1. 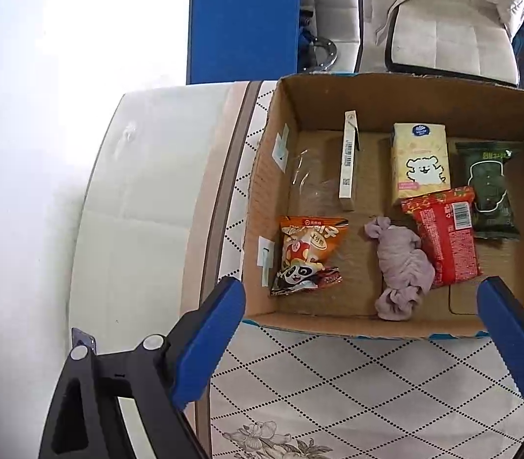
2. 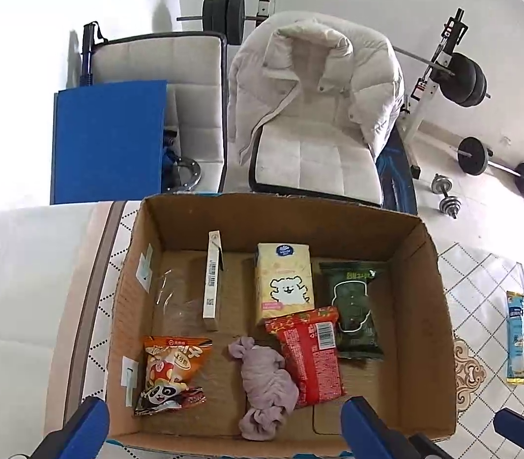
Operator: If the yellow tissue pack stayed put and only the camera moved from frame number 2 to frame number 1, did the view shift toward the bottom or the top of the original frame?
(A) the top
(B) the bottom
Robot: B
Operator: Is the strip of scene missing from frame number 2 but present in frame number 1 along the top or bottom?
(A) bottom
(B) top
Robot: A
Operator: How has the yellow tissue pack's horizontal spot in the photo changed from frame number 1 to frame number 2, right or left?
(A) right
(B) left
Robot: B
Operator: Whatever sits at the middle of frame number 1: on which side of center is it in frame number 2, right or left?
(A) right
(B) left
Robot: B
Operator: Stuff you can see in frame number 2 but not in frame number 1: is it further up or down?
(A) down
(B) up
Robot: B
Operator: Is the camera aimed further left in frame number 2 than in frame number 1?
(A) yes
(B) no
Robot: B
